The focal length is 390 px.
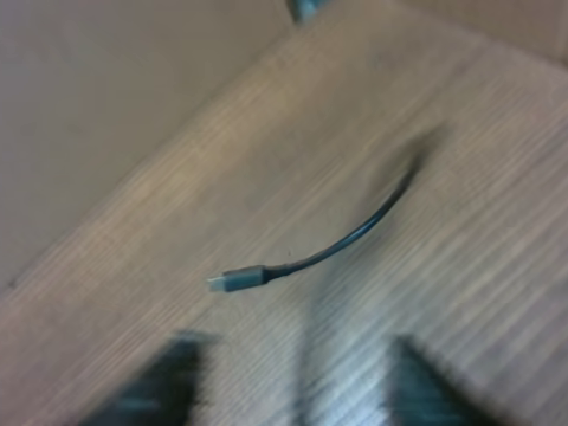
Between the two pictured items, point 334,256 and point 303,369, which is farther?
point 334,256

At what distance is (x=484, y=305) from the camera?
0.204m

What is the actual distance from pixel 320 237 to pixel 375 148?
0.254ft

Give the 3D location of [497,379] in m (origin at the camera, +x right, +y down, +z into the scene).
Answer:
(0.108, 0.084, 0.188)

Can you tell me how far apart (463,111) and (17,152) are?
0.335m

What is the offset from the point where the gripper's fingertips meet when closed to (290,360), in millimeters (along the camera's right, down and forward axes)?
(0, 56, 140)

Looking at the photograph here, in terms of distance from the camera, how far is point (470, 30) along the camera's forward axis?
27.4cm

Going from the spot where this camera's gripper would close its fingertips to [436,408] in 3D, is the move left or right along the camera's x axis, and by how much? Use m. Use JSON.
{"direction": "right", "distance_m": 0.020}

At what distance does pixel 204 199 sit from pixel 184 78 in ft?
0.366

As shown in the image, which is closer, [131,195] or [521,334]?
[521,334]

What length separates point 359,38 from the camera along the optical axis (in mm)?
334

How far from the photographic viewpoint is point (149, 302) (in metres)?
0.299

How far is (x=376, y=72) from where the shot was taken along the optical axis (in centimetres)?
30.9

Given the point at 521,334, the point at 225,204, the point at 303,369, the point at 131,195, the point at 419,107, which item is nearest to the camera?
the point at 521,334

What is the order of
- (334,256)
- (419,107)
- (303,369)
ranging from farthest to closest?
(419,107) > (334,256) > (303,369)

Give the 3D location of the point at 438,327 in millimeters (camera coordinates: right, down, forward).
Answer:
(86, 64, 209)

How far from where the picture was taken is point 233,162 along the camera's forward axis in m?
0.328

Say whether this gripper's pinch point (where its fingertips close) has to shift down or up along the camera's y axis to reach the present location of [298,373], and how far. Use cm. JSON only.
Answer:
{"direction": "down", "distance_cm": 6.2}

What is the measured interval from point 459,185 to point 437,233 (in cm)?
3.6

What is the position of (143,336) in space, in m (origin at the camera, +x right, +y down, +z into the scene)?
(-0.103, 0.091, 0.287)

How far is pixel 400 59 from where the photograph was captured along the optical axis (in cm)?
30.4

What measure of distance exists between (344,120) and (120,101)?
0.187 m

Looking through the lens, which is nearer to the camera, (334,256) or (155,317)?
(334,256)

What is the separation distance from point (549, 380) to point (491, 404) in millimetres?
30

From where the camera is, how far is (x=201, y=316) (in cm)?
27.4

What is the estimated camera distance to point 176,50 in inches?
12.80

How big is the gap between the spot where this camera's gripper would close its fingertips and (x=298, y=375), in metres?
0.148
